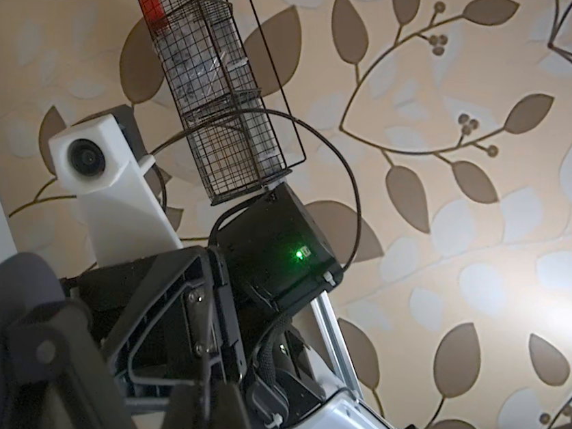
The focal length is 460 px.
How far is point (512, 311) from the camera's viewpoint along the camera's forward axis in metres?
0.812

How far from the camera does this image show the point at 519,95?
0.773 meters

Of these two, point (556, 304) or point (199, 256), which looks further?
point (556, 304)

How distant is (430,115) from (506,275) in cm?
26.2

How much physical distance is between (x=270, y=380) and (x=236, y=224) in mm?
101

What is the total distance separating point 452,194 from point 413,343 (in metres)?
0.229

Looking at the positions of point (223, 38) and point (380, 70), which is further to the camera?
point (380, 70)

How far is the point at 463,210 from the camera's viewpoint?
0.786 meters

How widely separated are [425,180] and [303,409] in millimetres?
487

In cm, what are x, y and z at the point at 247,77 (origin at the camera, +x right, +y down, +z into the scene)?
(-6.1, -20.0, 69.1)

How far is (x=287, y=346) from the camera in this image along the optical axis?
367mm

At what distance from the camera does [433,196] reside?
778 millimetres

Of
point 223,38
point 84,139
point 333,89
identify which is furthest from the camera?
point 333,89

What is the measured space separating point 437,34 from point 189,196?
1.523 ft

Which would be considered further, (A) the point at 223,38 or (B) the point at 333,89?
(B) the point at 333,89

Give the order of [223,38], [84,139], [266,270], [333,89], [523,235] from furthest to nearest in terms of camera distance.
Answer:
[523,235], [333,89], [223,38], [266,270], [84,139]

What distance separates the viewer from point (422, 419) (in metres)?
0.818

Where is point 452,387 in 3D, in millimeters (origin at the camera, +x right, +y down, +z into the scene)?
(250, 246, 817)

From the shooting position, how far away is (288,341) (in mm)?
369

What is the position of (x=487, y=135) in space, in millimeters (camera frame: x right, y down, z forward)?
(308, -122, 775)

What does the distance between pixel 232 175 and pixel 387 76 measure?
11.37 inches

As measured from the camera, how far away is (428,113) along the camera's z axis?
0.762m

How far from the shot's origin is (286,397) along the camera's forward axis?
14.02 inches
